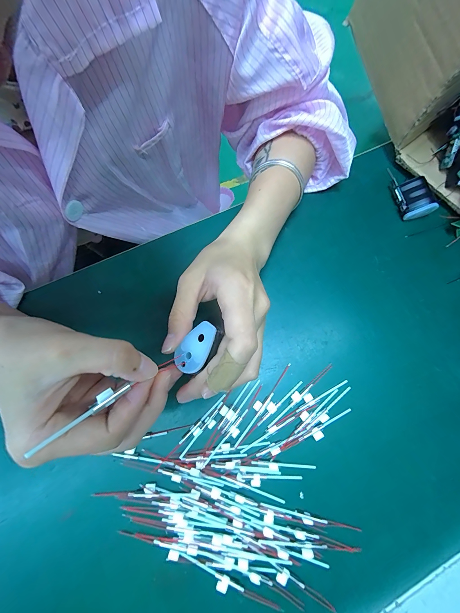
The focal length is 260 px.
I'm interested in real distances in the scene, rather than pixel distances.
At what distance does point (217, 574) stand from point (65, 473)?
0.156 metres

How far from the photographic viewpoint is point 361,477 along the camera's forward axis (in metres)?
0.245

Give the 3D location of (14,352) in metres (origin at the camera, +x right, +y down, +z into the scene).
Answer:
(-0.113, 0.024, 0.138)

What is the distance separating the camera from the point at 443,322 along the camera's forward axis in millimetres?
283

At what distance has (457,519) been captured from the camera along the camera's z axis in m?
0.237

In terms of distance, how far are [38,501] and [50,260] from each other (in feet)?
0.728

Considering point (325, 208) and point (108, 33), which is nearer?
point (108, 33)

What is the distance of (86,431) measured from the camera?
5.48 inches

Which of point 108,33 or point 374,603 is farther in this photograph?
point 374,603

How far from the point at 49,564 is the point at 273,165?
413mm

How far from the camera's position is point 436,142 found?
320mm

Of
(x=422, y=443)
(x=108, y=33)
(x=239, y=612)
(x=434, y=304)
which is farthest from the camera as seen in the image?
(x=434, y=304)

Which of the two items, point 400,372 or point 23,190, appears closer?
point 23,190

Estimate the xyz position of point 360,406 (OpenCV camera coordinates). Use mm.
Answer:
(129, 99, 259)

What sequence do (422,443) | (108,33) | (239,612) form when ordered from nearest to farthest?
(108,33)
(239,612)
(422,443)

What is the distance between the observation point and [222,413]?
249 mm

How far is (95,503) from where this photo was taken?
23.0 cm

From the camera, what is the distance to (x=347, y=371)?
264 millimetres

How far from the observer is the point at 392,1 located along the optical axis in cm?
29.3

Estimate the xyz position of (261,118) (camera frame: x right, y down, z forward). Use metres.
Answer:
(0.033, -0.193, 0.268)

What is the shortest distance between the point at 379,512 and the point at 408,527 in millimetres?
26

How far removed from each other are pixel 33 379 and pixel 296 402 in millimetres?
213

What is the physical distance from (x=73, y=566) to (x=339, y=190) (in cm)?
46.1
